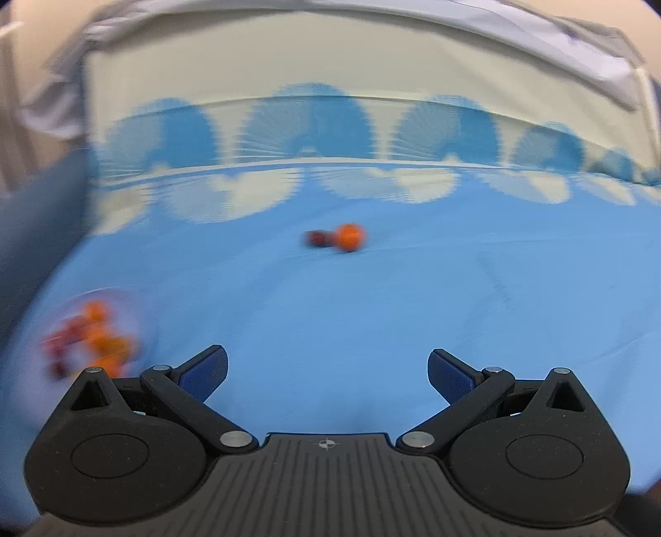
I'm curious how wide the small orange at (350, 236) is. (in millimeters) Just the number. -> 37
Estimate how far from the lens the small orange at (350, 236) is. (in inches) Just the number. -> 14.7
